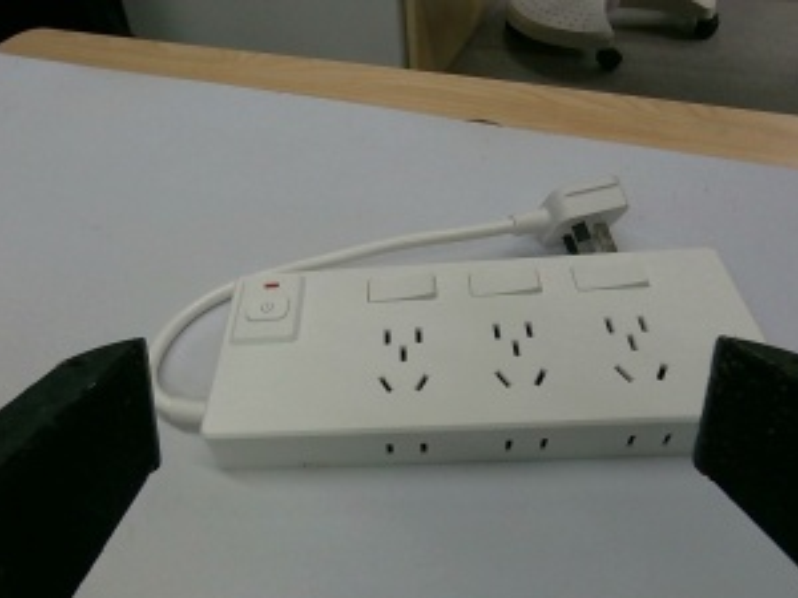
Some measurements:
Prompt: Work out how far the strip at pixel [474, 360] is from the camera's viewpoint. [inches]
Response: Approximately 8.7 in.

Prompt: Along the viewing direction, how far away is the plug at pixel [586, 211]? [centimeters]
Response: Approximately 26.4 cm.

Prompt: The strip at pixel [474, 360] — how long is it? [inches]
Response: Approximately 10.0 in.

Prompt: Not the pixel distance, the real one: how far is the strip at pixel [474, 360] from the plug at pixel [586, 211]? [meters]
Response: Approximately 0.097 m.

